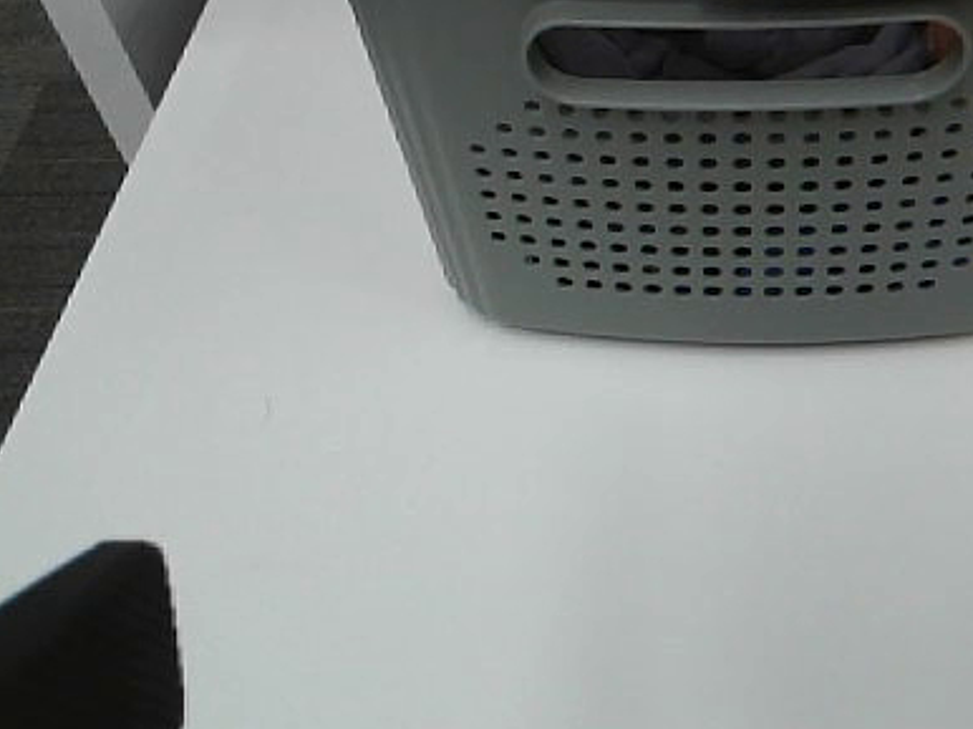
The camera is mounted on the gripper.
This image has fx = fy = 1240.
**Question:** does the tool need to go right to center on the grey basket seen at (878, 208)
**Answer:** yes

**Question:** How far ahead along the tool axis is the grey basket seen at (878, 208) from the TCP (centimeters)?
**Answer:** Roughly 27.0 centimeters.

